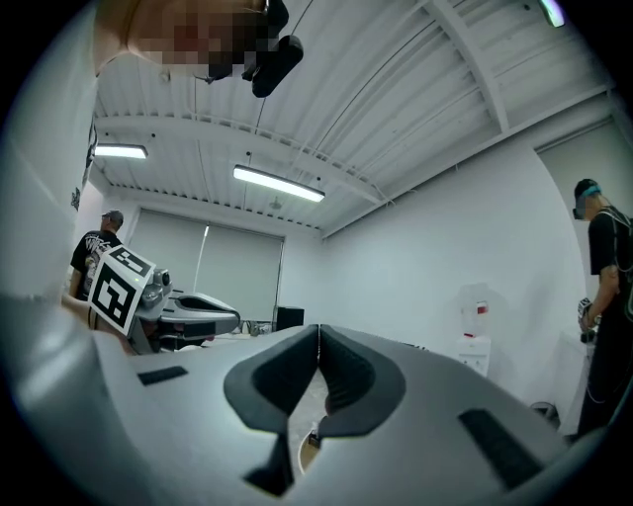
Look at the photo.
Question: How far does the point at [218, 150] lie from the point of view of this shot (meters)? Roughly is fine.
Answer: 1.60 meters.

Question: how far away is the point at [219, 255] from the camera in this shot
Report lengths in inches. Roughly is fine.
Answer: 119 inches.

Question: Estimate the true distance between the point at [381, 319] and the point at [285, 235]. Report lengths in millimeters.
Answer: 2754 millimeters.

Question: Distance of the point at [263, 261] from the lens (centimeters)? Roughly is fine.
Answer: 345 centimeters.

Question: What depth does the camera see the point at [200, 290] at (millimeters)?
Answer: 2675 millimeters.

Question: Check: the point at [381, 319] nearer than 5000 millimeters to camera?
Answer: Yep.

